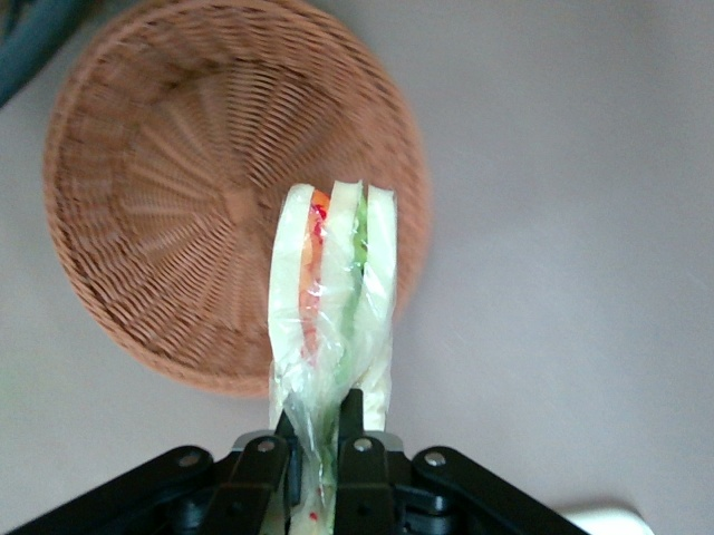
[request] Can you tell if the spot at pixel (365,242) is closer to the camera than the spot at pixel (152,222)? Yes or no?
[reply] yes
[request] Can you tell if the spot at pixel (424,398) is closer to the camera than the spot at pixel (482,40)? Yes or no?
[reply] no
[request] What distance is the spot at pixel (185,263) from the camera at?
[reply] 377 mm
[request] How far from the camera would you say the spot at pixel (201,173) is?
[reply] 361 mm
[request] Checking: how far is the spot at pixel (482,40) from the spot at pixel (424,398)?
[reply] 291 mm
